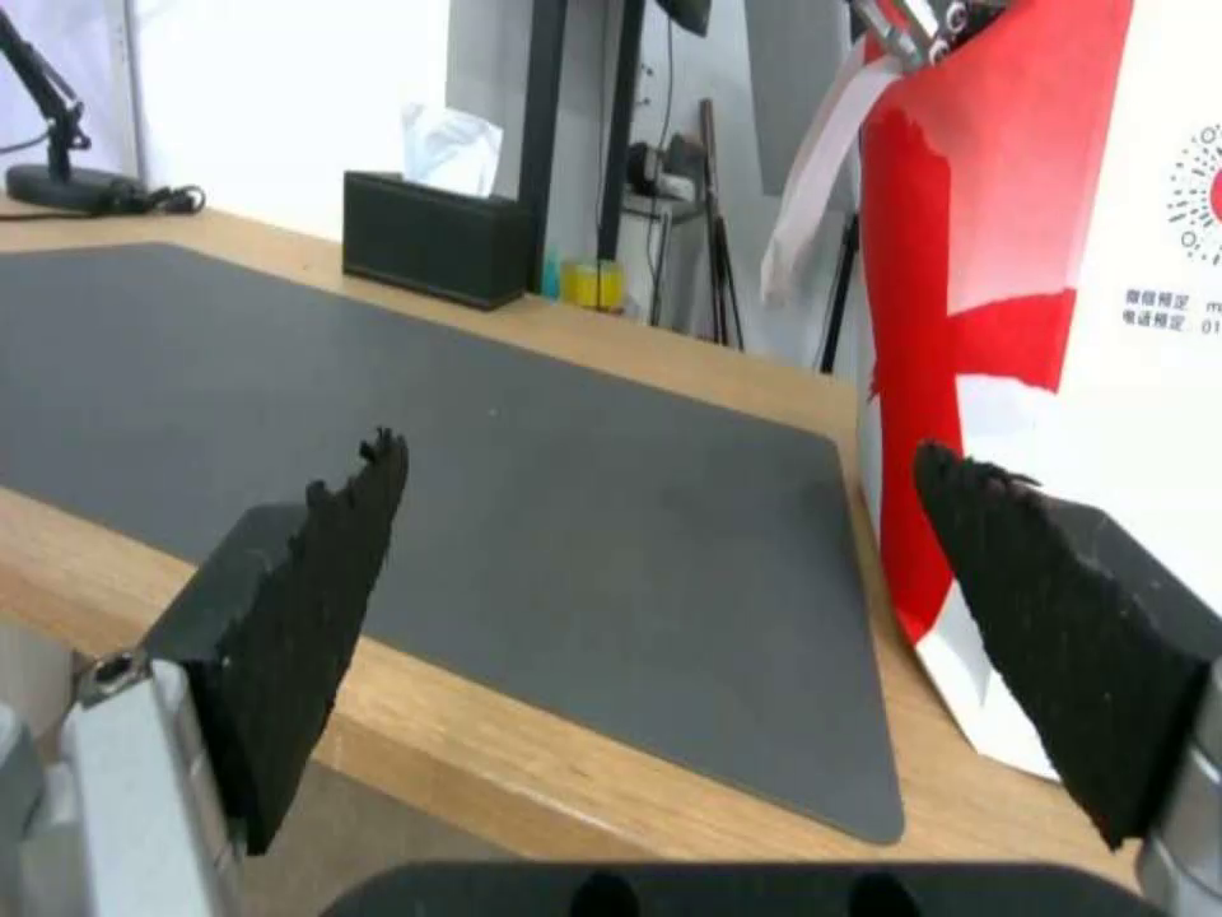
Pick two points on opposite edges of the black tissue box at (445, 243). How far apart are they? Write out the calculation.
Physical size: about 23.7 cm
Edge pixels: (344, 221), (528, 261)
Size in pixels = sqrt((528 - 344)^2 + (261 - 221)^2) = 188 px
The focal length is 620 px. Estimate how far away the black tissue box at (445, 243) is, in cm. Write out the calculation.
Distance = focal length * physical size / size in pixels = 620 * 23.7 / 188 = 78.2 cm
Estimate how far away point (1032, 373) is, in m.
0.247
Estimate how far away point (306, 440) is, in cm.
41.1
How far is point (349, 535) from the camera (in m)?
0.107
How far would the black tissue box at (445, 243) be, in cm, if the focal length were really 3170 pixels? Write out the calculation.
Distance = focal length * physical size / size in pixels = 3170 * 23.7 / 188 = 399.6 cm
